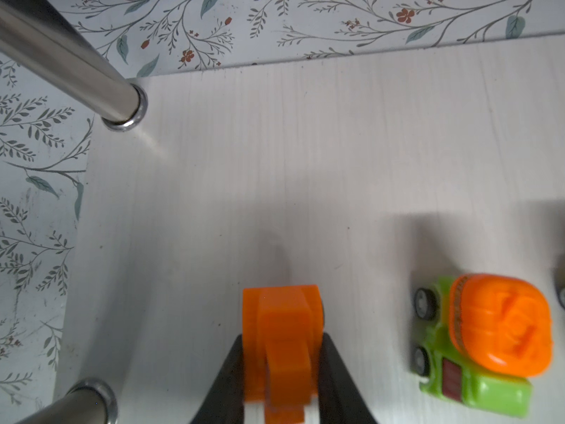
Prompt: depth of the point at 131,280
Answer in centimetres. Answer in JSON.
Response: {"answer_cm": 12.8}

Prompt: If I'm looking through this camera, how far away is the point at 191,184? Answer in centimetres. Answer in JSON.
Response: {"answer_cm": 13.6}

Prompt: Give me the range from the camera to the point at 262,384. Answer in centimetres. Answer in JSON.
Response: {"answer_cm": 7.9}

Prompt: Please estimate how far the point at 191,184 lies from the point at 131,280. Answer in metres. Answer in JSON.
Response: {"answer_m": 0.058}

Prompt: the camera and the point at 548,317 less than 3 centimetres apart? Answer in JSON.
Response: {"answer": false}

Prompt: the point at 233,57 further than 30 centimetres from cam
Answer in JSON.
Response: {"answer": false}

